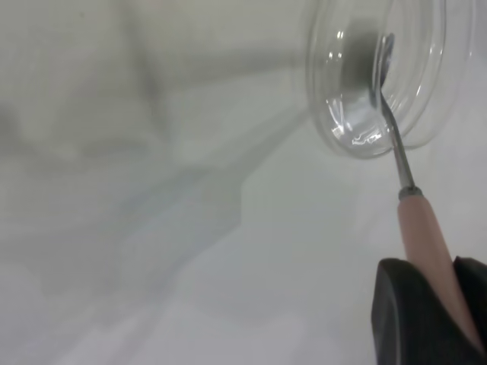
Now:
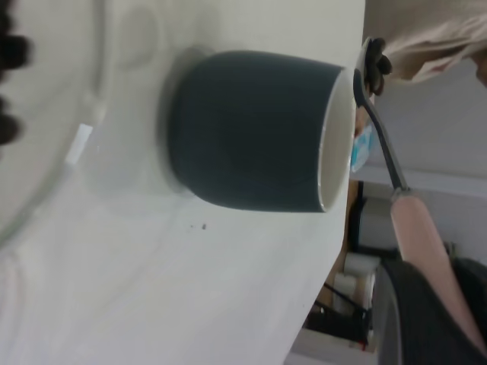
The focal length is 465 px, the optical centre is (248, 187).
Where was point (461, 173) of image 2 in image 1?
out of view
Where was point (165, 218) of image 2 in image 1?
out of view
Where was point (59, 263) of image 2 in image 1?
[444, 80]
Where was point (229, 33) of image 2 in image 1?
out of view
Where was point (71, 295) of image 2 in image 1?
[443, 111]
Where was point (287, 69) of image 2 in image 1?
out of view
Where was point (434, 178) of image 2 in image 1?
out of view
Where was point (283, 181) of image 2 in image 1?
out of view
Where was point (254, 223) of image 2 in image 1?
out of view
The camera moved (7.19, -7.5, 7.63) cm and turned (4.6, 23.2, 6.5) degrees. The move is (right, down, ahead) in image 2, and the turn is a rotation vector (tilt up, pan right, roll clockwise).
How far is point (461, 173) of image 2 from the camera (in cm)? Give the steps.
Match in image 1: out of view, so can't triangulate
Depth by eye: about 146.4 cm
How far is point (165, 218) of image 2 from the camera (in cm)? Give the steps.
Match in image 1: out of view, so can't triangulate
Depth by eye: about 27.3 cm
